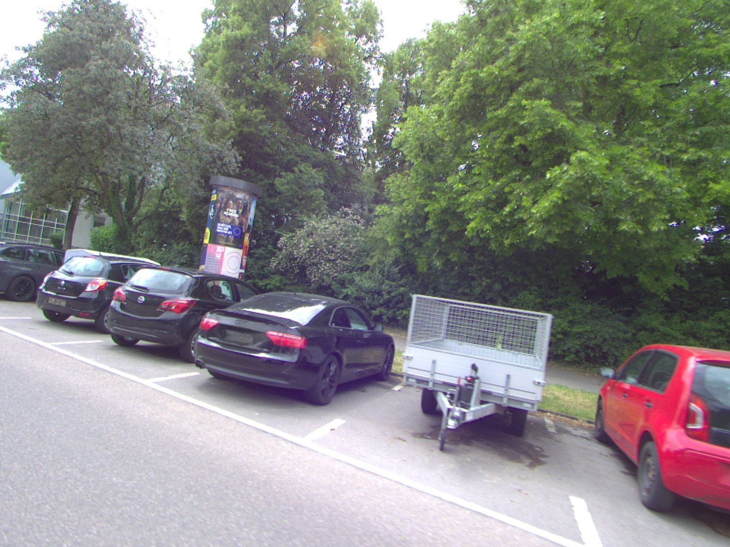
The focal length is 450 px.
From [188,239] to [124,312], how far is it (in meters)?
17.1

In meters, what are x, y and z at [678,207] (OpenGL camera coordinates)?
(7.70, 1.55, -11.28)

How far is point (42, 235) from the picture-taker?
39.9m

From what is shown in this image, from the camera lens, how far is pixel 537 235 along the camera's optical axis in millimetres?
11493

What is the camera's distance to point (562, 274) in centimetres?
1354

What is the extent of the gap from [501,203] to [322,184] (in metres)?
10.2

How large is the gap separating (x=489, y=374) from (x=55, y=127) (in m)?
13.0

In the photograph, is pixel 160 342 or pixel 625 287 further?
pixel 625 287

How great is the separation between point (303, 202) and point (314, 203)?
1.59ft

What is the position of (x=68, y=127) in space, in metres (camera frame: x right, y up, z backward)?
(-8.31, 3.93, -12.53)

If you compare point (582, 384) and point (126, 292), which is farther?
point (582, 384)

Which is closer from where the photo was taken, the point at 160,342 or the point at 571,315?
the point at 160,342

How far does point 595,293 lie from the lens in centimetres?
1491

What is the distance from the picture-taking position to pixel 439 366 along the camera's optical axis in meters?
5.23

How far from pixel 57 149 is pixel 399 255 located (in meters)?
11.7

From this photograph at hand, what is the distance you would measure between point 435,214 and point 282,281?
26.2 ft

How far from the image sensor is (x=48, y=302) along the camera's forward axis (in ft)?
28.1

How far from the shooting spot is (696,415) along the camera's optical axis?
3.84 m

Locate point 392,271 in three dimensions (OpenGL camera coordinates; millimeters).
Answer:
(1009, 63, -16686)

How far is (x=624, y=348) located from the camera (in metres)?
12.8

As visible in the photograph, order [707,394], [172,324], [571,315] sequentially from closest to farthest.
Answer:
[707,394]
[172,324]
[571,315]

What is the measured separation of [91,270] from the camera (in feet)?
29.9

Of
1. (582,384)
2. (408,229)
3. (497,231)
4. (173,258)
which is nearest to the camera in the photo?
(582,384)
